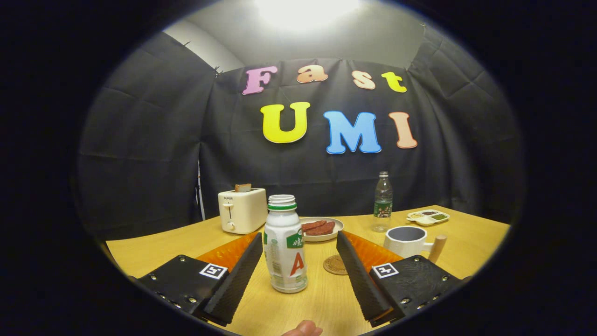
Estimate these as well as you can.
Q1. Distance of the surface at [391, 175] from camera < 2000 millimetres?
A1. yes

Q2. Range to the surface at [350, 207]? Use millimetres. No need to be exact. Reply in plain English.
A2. Maybe 828 millimetres.

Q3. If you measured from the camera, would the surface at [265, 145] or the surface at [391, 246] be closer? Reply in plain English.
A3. It looks like the surface at [391, 246] is nearer.

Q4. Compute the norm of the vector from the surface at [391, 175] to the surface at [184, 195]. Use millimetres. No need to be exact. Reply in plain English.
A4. Estimated: 1247 millimetres.

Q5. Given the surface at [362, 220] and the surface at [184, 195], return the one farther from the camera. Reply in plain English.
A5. The surface at [184, 195] is deeper.

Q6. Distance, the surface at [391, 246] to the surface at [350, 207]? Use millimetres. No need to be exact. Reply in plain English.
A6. Straight line: 670 millimetres.

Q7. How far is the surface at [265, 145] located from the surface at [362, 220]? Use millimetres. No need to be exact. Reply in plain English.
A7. Roughly 690 millimetres in a straight line.

